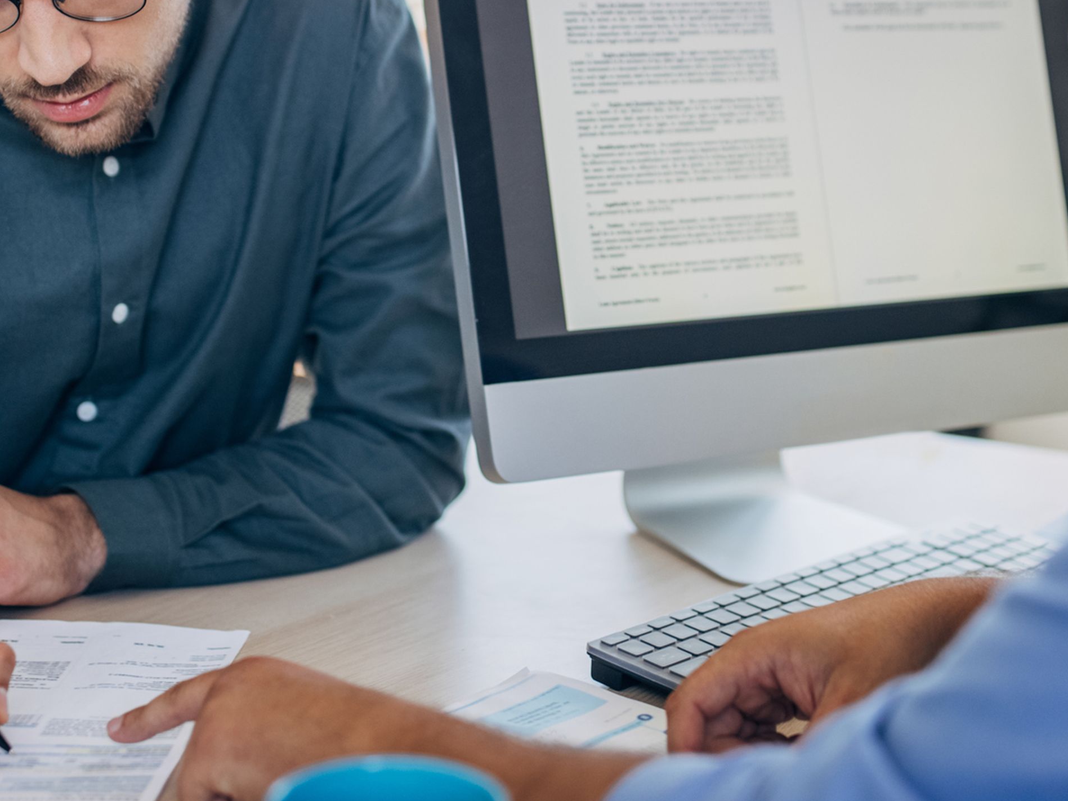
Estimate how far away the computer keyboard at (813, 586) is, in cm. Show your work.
Endpoints: (591, 677), (1018, 533)
Actual size: about 30.4 cm
Size in pixels = sqrt((1018 - 591)^2 + (677 - 533)^2) = 451 px
Focal length: about 1440 px
Distance from the camera = focal length * actual size / size in pixels = 1440 * 30.4 / 451 = 97.1 cm
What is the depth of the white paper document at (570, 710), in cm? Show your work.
Endpoints: (458, 705), (665, 748)
Actual size: about 12.0 cm
Size in pixels = sqrt((665 - 458)^2 + (748 - 705)^2) = 211 px
Distance from the camera = focal length * actual size / size in pixels = 1440 * 12.0 / 211 = 81.9 cm
